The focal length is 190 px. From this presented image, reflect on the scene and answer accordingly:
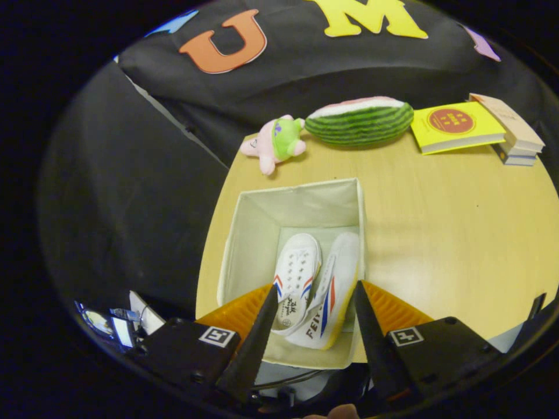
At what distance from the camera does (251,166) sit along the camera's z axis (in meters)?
0.547

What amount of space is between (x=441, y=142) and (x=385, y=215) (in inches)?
9.98

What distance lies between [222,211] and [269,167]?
7.26 inches

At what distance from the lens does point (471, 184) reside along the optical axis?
22.0 centimetres

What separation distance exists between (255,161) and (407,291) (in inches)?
20.99

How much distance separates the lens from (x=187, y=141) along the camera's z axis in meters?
0.810

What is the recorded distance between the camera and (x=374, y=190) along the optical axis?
1.093 ft

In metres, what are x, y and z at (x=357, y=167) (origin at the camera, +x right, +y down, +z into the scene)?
(0.171, -0.110, 0.383)

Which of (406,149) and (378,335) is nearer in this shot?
(378,335)

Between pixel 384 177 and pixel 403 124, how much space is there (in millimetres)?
186

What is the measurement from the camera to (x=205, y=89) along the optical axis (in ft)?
1.828

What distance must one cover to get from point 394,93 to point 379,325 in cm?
73.2

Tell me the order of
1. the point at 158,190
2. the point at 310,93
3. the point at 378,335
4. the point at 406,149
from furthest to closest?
1. the point at 158,190
2. the point at 310,93
3. the point at 406,149
4. the point at 378,335

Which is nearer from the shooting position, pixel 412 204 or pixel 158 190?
pixel 412 204

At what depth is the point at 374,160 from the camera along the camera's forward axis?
0.374 m

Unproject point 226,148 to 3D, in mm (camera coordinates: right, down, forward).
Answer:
(-269, -338, 847)

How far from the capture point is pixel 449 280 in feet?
0.569

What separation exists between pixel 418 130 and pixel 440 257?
367 millimetres

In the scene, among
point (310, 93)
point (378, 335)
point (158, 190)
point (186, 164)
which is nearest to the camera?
point (378, 335)

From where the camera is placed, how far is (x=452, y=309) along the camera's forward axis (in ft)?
0.463

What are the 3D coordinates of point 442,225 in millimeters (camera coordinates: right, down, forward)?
(272, 31, 228)

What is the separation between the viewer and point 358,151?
410 millimetres

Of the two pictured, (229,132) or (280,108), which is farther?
(229,132)
